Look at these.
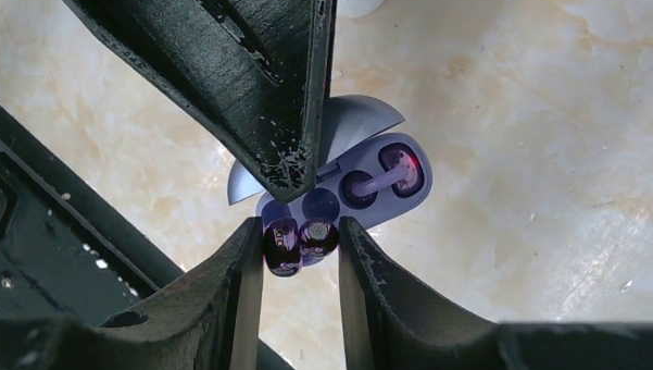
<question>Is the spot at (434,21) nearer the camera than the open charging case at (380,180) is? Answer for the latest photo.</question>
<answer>No</answer>
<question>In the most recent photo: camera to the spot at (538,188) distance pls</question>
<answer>24.3 centimetres</answer>
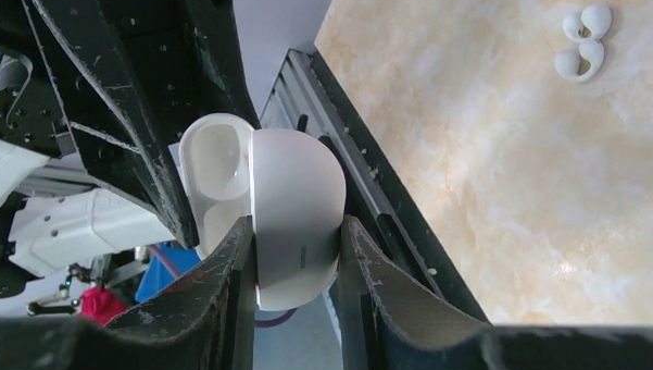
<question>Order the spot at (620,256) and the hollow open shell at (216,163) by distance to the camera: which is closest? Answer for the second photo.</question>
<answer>The hollow open shell at (216,163)</answer>
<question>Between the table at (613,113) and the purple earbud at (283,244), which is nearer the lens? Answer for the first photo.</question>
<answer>The purple earbud</answer>
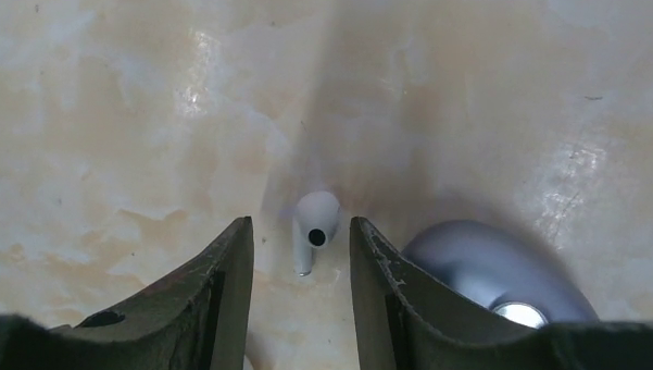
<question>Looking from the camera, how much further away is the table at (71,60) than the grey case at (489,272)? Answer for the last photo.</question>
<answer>3.4 centimetres</answer>
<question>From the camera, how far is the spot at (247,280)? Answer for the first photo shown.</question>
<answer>10.2 centimetres</answer>
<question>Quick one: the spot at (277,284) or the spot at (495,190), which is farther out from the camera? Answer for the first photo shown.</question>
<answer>The spot at (277,284)</answer>
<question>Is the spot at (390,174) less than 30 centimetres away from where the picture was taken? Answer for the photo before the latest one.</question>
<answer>No</answer>
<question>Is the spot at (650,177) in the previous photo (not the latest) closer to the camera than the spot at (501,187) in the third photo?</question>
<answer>No</answer>
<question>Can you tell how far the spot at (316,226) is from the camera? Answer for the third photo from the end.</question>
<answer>14.8 centimetres</answer>
